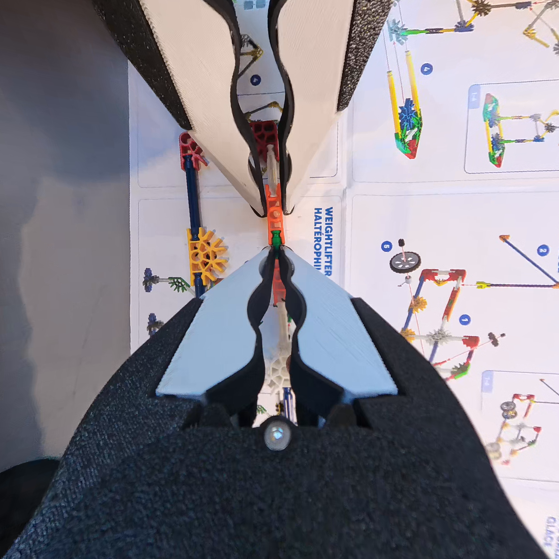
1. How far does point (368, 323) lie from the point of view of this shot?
I'd say 0.085 metres.
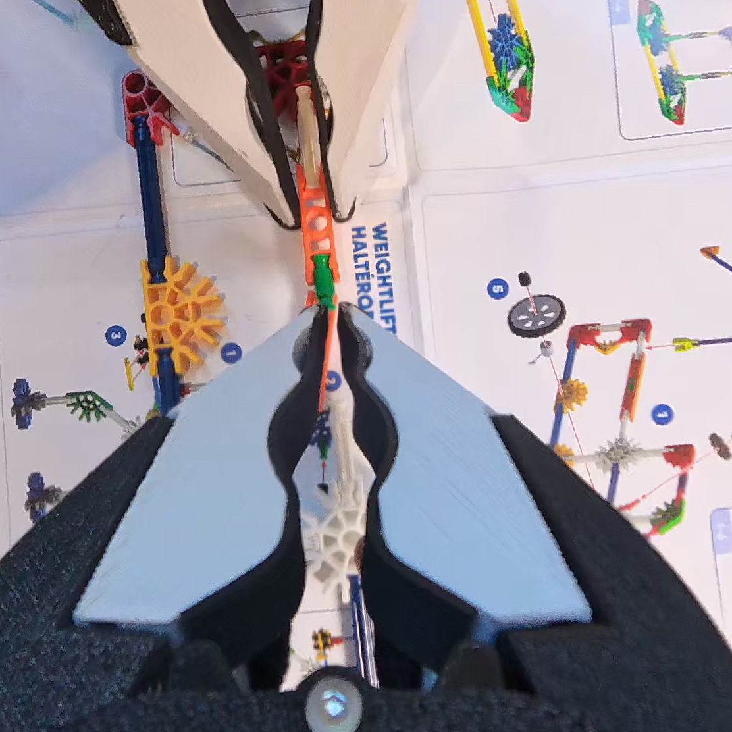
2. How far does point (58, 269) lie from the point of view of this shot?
I'd say 0.170 metres.
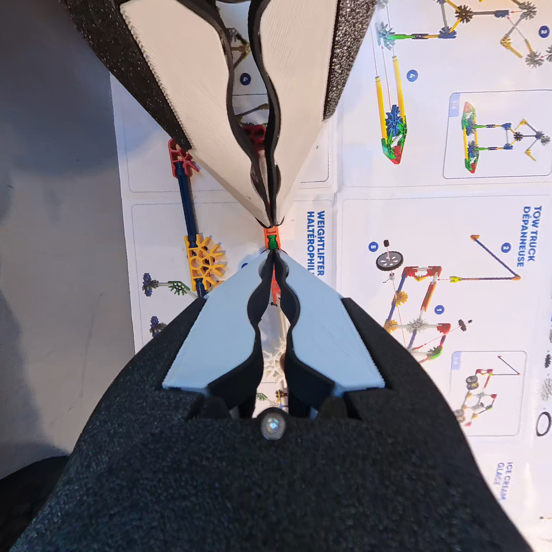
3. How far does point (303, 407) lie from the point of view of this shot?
I'd say 0.172 metres.
